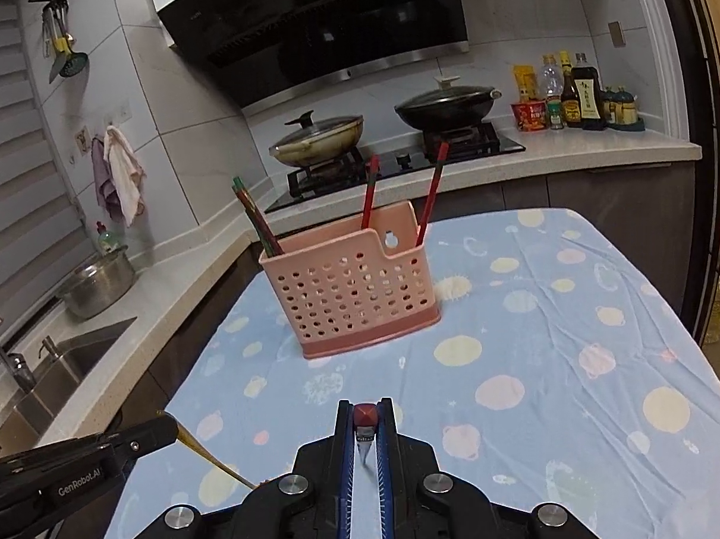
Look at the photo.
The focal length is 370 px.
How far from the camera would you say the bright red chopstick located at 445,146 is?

370 mm

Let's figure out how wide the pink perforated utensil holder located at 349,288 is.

180 mm

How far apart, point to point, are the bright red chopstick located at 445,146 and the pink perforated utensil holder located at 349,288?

197 mm

